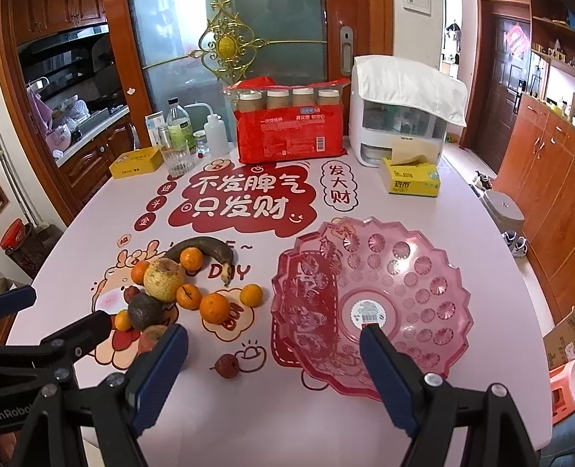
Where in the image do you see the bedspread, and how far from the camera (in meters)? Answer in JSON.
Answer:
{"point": null, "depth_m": null}
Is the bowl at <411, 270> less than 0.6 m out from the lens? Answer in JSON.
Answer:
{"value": true}
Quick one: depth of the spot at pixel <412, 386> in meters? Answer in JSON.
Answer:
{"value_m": 0.070}
